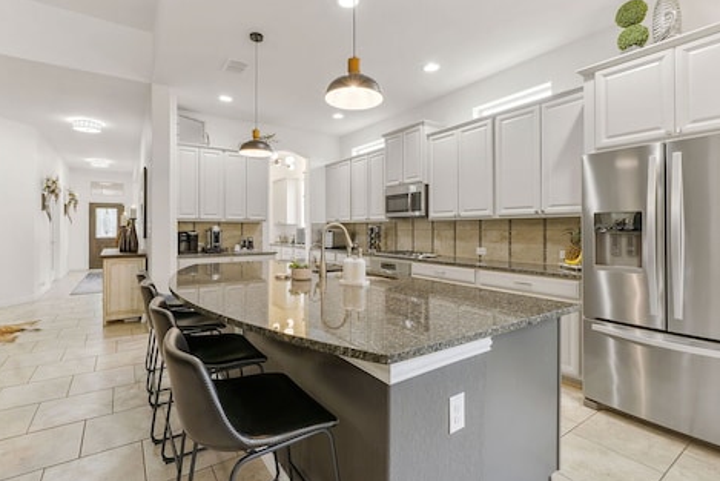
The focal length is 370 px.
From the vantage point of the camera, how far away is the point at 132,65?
12.5 ft

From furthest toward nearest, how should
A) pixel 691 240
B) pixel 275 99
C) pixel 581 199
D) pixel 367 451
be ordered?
1. pixel 275 99
2. pixel 581 199
3. pixel 691 240
4. pixel 367 451

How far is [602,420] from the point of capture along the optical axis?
2.54 m

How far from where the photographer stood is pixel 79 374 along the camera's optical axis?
9.95 feet

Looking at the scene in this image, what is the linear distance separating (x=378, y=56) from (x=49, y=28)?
10.7 ft

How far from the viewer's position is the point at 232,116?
207 inches

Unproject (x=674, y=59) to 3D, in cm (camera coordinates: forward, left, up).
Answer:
(227, -185, 108)

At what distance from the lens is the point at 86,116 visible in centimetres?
519

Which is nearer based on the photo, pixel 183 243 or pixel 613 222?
pixel 613 222

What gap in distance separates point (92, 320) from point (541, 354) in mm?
5429

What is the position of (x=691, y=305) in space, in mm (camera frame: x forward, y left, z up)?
(2219, -1852, -354)

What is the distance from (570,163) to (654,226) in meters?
0.99

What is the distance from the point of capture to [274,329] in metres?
1.18

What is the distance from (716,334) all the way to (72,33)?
5.65 meters

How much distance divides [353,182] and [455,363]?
179 inches

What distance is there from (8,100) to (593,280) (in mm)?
6694

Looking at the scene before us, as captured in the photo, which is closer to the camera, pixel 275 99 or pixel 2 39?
pixel 2 39

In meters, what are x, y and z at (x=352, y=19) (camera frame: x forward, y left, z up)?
(2.90, 0.07, 1.78)

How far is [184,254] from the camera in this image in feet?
15.4

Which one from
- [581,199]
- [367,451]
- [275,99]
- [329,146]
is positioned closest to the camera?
[367,451]

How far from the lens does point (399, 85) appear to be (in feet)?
14.1

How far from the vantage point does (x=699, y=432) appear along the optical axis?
2229mm

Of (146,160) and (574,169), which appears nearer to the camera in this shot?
(574,169)
